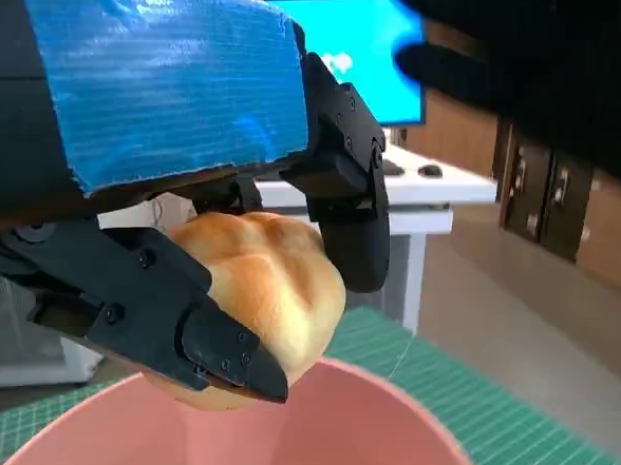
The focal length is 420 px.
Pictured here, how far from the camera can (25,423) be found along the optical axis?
12.72 inches

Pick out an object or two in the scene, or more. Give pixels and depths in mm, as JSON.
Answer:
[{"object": "blue screen", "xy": [373, 57], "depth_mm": 1128}]

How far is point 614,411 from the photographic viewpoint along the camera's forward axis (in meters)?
1.34

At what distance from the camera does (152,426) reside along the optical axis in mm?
230

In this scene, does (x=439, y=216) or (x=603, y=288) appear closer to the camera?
(x=439, y=216)

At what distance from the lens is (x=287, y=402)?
9.78 inches

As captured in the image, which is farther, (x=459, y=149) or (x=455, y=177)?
(x=459, y=149)

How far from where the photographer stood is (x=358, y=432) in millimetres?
227

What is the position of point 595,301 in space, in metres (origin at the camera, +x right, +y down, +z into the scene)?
(1.409, 0.340, 2.038)

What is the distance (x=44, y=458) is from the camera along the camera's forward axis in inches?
7.03

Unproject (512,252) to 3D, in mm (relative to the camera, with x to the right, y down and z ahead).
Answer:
(1317, 130, 2691)

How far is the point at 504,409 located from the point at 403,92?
0.98 m

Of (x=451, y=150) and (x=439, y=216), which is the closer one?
(x=439, y=216)

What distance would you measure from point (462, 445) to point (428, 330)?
159.1 centimetres

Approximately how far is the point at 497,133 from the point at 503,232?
760 mm

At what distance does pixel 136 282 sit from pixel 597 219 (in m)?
2.57

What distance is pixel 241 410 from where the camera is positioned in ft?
0.82

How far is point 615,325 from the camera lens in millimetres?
1826
